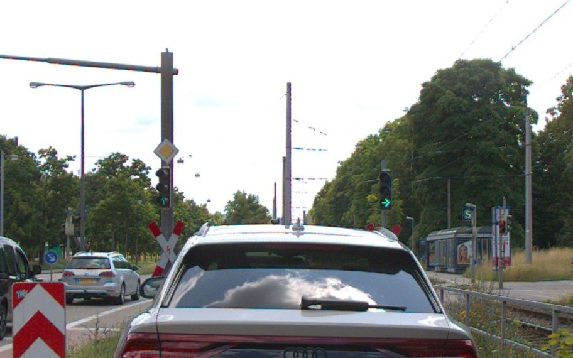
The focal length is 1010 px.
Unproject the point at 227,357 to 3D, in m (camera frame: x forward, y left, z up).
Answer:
(4.69, 0.28, -0.79)

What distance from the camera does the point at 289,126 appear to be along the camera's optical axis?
57.9m

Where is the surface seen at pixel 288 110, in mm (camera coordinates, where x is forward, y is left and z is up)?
(57992, -134, 3701)

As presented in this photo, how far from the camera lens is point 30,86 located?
2189 inches

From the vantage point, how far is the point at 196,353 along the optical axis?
4.72 metres

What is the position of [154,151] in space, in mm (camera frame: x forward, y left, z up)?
(21883, 2829, 550)

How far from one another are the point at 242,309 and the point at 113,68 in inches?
726

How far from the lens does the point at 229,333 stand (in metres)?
4.65

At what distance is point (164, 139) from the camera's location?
22.4 meters

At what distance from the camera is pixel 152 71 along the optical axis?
2243 cm

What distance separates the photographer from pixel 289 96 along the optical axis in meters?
58.1

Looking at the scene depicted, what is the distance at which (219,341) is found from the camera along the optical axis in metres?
4.72

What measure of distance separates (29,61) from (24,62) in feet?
0.37

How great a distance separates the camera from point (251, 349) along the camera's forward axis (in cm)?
470
